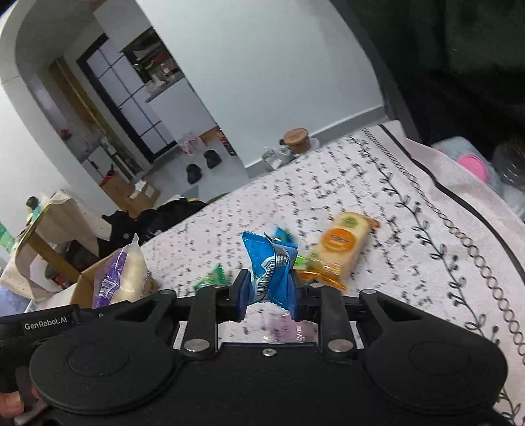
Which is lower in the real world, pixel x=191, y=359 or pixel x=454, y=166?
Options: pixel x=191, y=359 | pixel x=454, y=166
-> pixel x=454, y=166
